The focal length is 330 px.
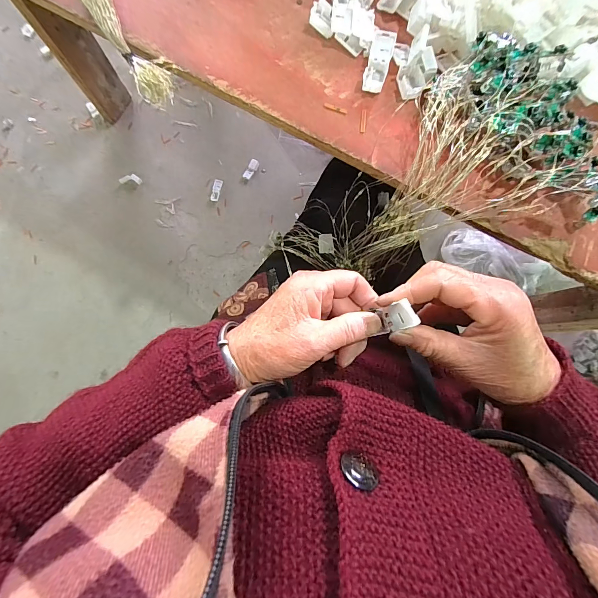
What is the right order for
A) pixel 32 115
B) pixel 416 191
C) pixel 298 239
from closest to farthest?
1. pixel 416 191
2. pixel 298 239
3. pixel 32 115

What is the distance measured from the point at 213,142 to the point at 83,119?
1.136ft

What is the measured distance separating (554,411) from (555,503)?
2.95 inches

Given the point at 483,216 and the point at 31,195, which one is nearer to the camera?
the point at 483,216

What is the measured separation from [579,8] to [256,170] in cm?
67.9

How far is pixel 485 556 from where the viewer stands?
143 millimetres

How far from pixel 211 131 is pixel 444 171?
0.75m

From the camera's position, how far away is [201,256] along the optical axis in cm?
81.8

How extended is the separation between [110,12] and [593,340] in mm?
1018

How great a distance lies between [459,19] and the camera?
0.891 ft

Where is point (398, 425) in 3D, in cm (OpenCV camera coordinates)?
(5.7, 7.3, 19.3)

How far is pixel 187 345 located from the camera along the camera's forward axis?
225 millimetres

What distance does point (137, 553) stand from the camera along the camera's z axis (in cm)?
12.4

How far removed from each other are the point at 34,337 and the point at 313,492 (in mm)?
880

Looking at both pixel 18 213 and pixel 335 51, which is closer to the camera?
pixel 335 51

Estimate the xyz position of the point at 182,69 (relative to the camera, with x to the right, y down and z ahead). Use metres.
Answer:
(-0.100, -0.198, 0.283)

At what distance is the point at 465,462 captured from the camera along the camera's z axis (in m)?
0.19

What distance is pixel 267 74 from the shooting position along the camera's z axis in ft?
0.96

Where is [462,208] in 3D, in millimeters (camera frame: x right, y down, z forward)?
(139, -77, 281)

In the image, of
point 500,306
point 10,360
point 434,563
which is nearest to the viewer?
point 434,563

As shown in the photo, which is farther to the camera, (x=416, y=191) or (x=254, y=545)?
(x=416, y=191)

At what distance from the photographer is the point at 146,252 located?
814mm

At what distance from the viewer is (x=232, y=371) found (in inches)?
8.67
